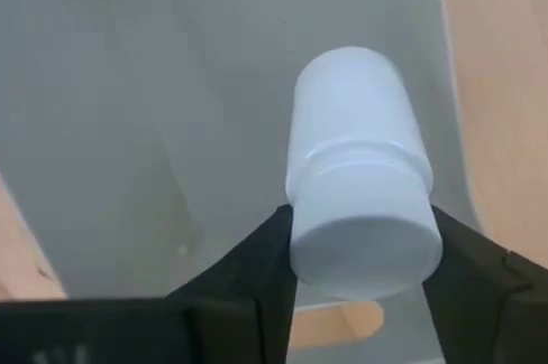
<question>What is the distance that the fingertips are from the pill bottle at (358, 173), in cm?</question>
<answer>3.3 cm.</answer>
